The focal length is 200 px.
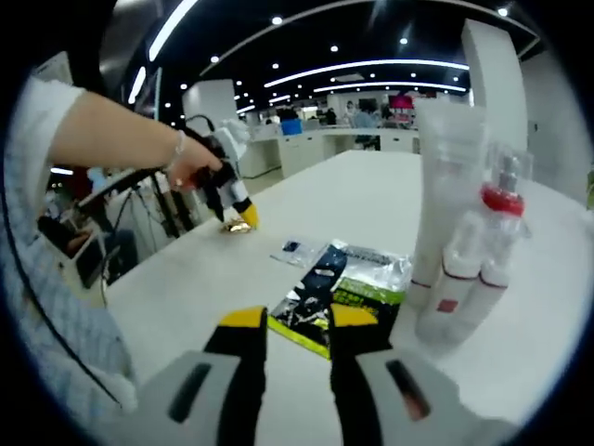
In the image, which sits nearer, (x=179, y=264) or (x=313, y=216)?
(x=179, y=264)

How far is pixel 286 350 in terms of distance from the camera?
5.96 inches

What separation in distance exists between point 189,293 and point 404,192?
18.97 inches

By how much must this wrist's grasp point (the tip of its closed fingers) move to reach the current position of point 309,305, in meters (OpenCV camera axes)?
(0.000, 0.033, 0.065)

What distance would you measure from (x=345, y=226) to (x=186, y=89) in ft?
16.859

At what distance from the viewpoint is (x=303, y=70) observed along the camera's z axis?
3.967 metres

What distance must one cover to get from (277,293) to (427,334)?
0.171 meters

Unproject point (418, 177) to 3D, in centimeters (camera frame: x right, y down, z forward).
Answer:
(37.0, -13.8, 50.9)

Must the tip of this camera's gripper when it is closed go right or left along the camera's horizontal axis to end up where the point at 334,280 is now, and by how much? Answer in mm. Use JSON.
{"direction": "right", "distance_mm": 31}

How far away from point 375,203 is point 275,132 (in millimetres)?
3229

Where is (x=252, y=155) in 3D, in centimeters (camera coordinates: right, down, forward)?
(-86.0, -124.2, 345.1)

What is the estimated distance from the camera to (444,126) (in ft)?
0.295

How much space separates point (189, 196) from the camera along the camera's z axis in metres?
1.714

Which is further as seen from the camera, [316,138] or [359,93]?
[359,93]

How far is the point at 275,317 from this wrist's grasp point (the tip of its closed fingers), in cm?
8.1

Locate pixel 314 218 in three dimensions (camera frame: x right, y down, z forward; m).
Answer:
(0.030, -0.005, 0.368)

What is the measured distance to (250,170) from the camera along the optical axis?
3518mm

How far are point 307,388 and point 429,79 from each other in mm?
6162

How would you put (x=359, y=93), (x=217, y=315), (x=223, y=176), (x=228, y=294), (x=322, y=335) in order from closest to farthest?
(x=322, y=335)
(x=217, y=315)
(x=228, y=294)
(x=223, y=176)
(x=359, y=93)

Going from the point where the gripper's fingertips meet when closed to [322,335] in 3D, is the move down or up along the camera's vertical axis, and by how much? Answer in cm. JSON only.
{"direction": "down", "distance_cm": 5.1}

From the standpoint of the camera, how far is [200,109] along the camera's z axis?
335.2cm

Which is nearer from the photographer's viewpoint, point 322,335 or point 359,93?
point 322,335

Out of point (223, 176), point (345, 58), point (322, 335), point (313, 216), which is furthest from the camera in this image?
point (345, 58)

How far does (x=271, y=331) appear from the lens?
172 mm

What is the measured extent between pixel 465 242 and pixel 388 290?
0.121 metres

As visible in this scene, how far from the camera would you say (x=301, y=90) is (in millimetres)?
4924

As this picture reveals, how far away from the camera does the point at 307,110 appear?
4.930m
